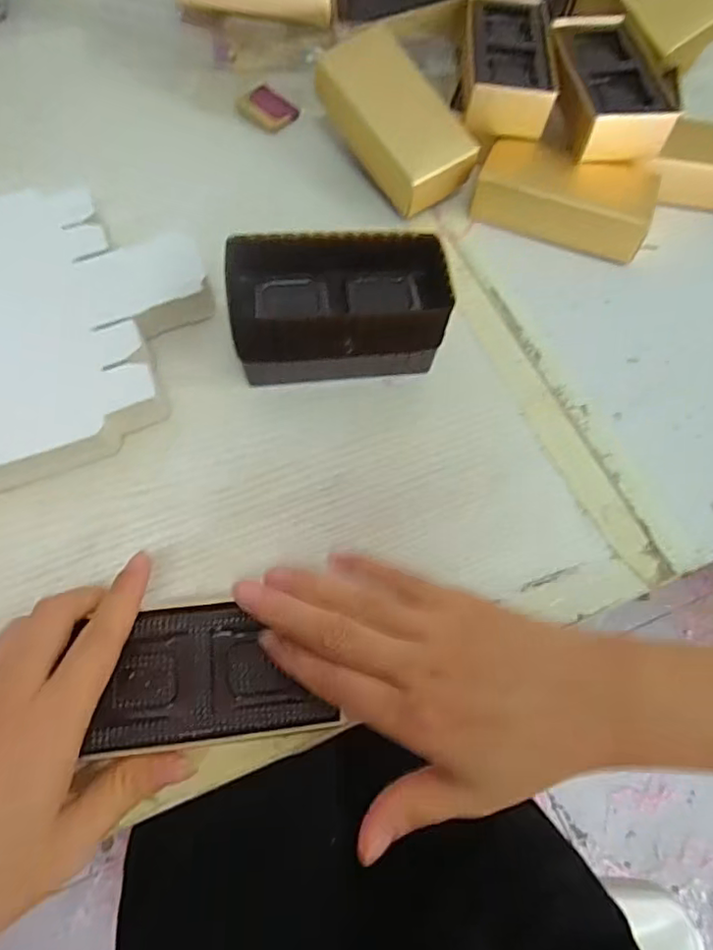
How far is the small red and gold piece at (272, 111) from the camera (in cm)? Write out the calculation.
Edge pixels: (245, 93), (289, 125)
Actual size ≈ 4.1 cm
Size in pixels = √((289 − 245)² + (125 − 93)²) = 54 px
Focal length ≈ 580 px
Depth = focal length × actual size ÷ size in pixels = 580 × 4.1 ÷ 54 = 44.0 cm
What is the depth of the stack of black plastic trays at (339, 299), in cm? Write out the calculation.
Edge pixels: (227, 309), (455, 302)
Actual size ≈ 12.7 cm
Size in pixels = √((455 − 227)² + (309 − 302)²) = 228 px
Depth = focal length × actual size ÷ size in pixels = 580 × 12.7 ÷ 228 = 32.3 cm
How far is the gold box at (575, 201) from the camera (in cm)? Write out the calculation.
Edge pixels: (478, 171), (651, 220)
Actual size ≈ 12.3 cm
Size in pixels = √((651 − 478)² + (220 − 171)²) = 180 px
Depth = focal length × actual size ÷ size in pixels = 580 × 12.3 ÷ 180 = 39.6 cm
